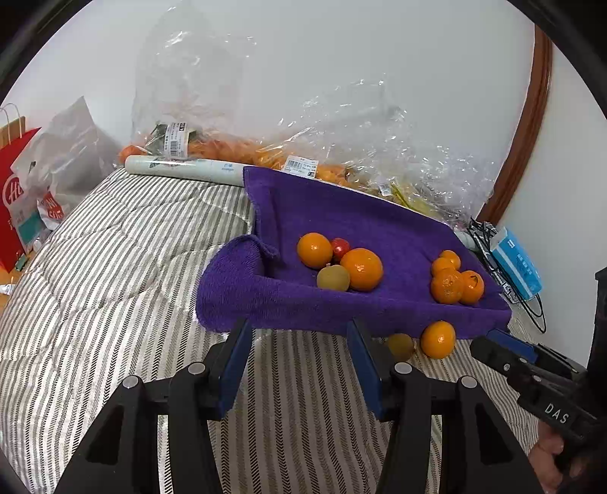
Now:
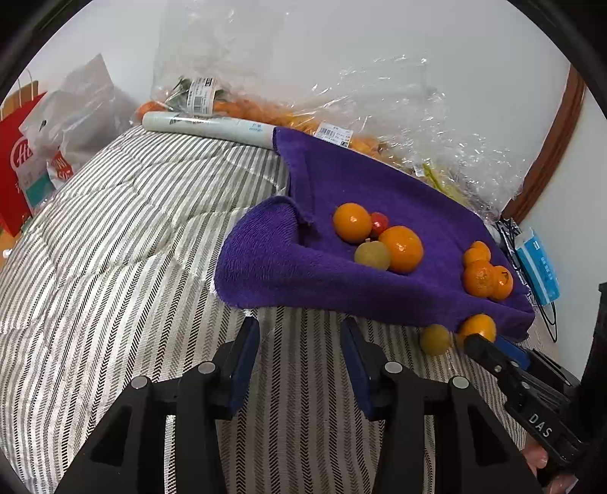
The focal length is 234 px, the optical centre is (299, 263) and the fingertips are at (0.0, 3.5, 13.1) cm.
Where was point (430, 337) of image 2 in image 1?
[393, 345]
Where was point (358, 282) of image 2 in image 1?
[317, 304]
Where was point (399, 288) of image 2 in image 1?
[356, 306]
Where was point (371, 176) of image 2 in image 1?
[336, 202]
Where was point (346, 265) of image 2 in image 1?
[305, 290]
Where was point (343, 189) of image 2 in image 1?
[310, 218]
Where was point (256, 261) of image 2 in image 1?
[227, 293]
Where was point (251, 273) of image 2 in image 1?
[224, 303]
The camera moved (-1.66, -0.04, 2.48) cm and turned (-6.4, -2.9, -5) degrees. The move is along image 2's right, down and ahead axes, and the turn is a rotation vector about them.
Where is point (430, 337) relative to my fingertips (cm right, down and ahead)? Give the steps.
Same point in image 1: (393, 345)
Lens distortion: too large to triangulate
Depth ≈ 14.0 cm
Right of the camera ≈ 9.3 cm
Down from the camera ≈ 5.2 cm
From the fingertips = (right, down, depth) − fingertips = (9.3, 5.2, 14.0) − (0.0, 3.5, 13.1) = (9.3, 1.7, 0.9) cm
Between the fingers? no
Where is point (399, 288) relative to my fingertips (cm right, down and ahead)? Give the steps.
Same point in image 1: (356, 306)
Lens distortion: too large to triangulate
Depth ≈ 13.6 cm
Right of the camera ≈ 6.2 cm
Down from the camera ≈ 1.6 cm
From the fingertips = (right, down, depth) − fingertips = (6.2, 1.6, 13.6) − (0.0, 3.5, 13.1) = (6.2, -1.9, 0.5) cm
Between the fingers? no
